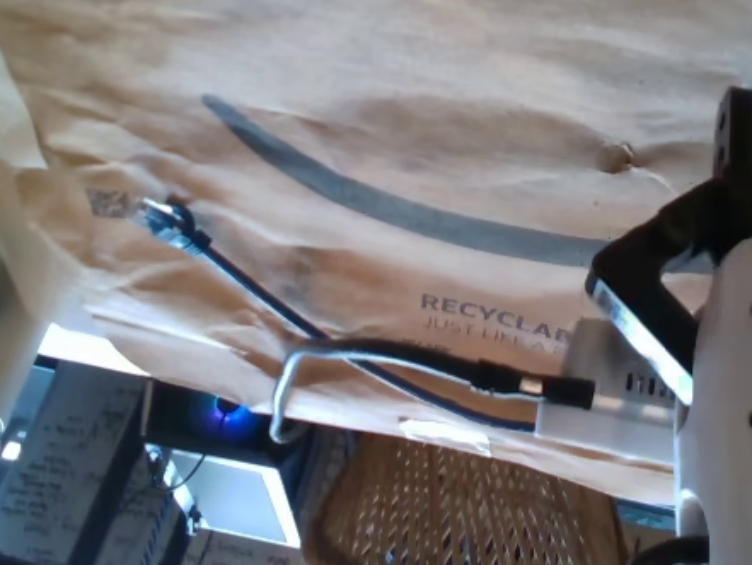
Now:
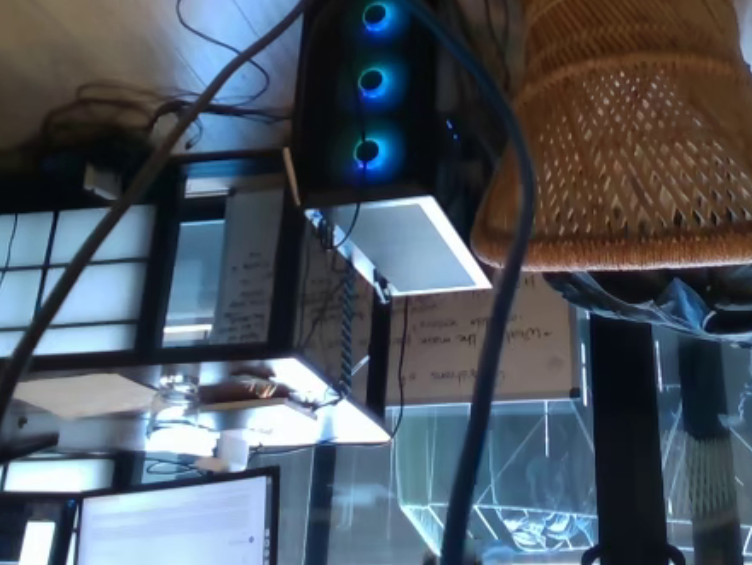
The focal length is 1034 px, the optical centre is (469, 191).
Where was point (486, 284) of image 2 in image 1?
[298, 546]
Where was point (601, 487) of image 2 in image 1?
out of view
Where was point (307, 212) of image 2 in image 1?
[148, 446]
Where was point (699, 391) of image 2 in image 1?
out of view
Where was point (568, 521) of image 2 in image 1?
out of view
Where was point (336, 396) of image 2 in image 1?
out of view
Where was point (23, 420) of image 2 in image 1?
out of view
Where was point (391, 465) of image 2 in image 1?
out of view
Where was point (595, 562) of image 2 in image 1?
out of view
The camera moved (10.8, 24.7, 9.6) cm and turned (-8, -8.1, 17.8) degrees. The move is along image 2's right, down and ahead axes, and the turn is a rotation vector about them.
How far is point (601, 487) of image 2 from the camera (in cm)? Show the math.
Match in image 1: out of view, so can't triangulate
Estimated depth ≈ 262.9 cm
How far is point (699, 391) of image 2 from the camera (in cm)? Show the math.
Match in image 1: out of view, so can't triangulate
Estimated depth ≈ 287.7 cm
